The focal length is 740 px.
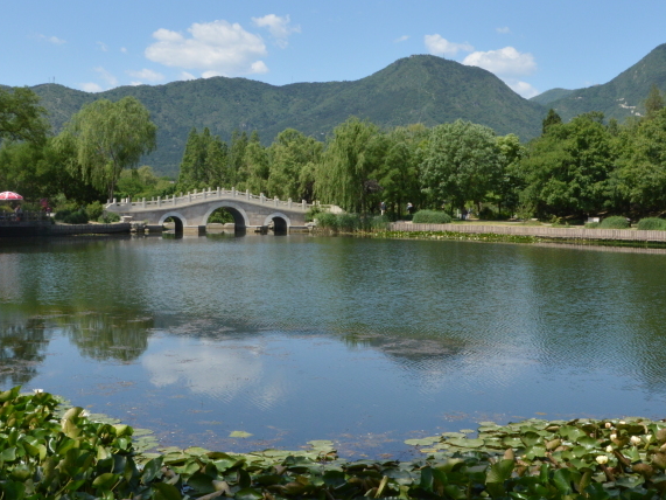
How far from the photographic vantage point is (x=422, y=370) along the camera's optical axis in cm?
1073

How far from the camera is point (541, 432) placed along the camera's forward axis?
6.97 meters

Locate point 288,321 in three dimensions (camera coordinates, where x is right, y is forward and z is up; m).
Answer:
(-0.90, 14.99, -1.42)

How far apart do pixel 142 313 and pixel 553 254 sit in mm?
23062

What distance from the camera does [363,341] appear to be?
12.9m

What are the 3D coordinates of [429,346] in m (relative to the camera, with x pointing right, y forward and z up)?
(1.59, 12.56, -1.58)

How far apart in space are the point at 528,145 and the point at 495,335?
54.0 meters

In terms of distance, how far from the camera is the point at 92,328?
542 inches

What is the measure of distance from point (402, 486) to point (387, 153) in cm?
4874

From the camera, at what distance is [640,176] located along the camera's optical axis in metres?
47.5

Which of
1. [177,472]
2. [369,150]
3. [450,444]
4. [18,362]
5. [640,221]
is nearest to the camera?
[177,472]

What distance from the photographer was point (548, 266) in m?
27.6

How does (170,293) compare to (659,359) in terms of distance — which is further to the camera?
(170,293)

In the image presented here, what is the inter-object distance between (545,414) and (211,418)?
12.3 ft

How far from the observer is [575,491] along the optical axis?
486 cm

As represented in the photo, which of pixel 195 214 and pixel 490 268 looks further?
pixel 195 214

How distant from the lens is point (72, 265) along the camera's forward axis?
27.0m

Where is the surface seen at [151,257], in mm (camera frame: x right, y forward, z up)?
(-7891, 31807, -313)

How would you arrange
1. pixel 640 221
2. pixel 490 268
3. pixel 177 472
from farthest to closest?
pixel 640 221 → pixel 490 268 → pixel 177 472

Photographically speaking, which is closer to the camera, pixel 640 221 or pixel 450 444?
pixel 450 444

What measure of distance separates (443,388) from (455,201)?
47.6 metres

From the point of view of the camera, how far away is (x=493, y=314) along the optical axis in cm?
1621

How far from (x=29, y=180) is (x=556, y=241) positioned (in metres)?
39.7
